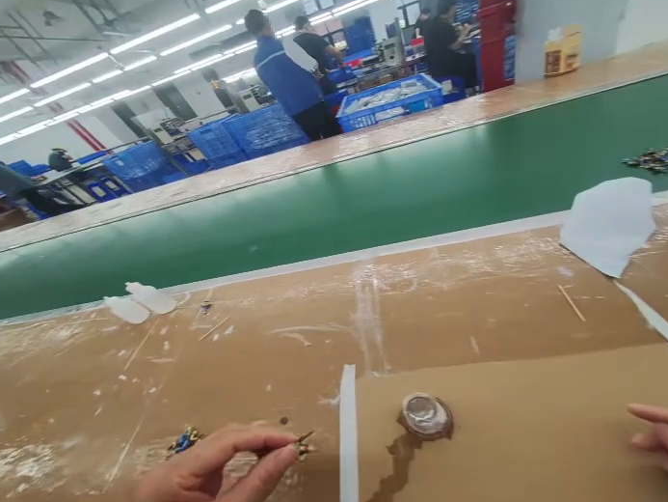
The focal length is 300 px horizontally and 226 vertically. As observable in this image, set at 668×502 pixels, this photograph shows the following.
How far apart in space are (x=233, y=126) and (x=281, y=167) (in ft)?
8.527

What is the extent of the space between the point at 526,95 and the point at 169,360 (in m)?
1.361

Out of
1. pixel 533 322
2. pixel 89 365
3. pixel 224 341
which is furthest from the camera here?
pixel 89 365

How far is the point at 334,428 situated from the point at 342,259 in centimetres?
30.4

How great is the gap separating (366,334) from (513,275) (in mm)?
203

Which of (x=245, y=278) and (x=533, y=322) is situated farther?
(x=245, y=278)

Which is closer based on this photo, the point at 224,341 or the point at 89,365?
the point at 224,341

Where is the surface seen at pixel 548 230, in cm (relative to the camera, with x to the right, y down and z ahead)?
(29.2, -3.8, 40.6)

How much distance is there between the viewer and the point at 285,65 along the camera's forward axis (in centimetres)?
228.3

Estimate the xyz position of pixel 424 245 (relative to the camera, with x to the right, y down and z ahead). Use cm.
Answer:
(14.3, -1.2, 47.2)

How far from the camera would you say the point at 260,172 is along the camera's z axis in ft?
3.961

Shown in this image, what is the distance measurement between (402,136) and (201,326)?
948 millimetres

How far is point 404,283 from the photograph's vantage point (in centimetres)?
40.9

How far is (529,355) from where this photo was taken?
278 millimetres

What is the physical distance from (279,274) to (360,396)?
0.294m

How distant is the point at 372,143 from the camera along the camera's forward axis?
1.004 m

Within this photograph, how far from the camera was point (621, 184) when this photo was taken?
0.400 meters

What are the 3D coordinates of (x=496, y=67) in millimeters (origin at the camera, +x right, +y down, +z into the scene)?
(1040, -1554, 1891)

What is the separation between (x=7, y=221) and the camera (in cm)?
562.1

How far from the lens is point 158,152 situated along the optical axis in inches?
172.21

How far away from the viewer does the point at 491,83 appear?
2.009 metres

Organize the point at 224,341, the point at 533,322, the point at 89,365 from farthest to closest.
the point at 89,365 → the point at 224,341 → the point at 533,322

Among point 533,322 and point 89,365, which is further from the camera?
point 89,365
